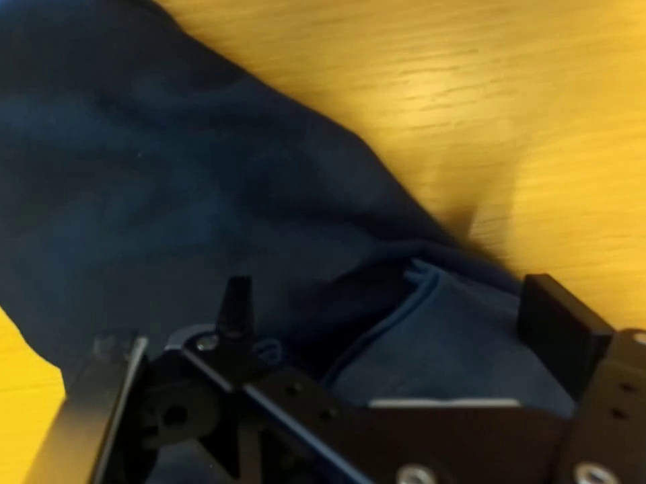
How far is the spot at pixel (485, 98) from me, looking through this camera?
181 mm

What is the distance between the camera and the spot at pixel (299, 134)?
179 mm

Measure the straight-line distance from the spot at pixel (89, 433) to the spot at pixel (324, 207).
121 mm

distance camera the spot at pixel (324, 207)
187 mm

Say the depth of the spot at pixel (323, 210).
188 mm

